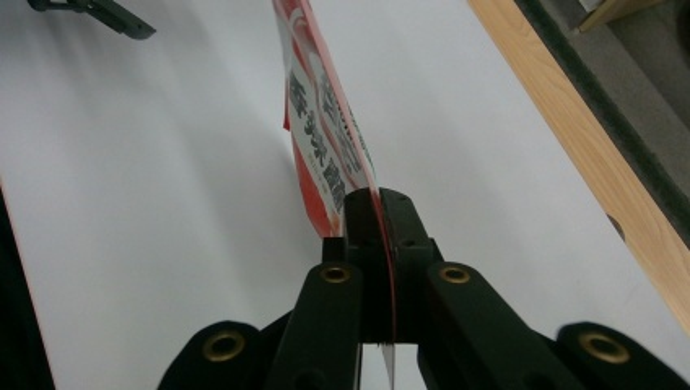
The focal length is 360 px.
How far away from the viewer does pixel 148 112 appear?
32.1 centimetres

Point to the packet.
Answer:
(326, 129)

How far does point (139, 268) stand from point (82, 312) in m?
0.048

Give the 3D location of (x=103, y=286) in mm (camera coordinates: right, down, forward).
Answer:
(-187, 72, 273)

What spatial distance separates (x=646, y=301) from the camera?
0.339 m

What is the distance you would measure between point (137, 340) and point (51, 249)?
0.329ft

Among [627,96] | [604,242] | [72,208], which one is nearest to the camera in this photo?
[72,208]

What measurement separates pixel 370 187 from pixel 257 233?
21.2 cm

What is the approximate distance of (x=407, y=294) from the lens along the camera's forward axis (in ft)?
0.260

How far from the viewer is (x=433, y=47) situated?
394 mm

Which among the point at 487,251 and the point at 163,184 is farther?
the point at 487,251

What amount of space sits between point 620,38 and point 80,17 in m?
1.685

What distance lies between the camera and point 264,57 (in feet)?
1.174

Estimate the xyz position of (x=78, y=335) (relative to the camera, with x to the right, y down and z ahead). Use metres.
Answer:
(-0.197, 0.105, 0.261)

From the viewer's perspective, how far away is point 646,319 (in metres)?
0.334

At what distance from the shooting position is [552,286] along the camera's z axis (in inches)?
12.94

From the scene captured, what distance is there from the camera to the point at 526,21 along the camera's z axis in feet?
1.486

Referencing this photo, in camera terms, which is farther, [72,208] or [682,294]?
[682,294]
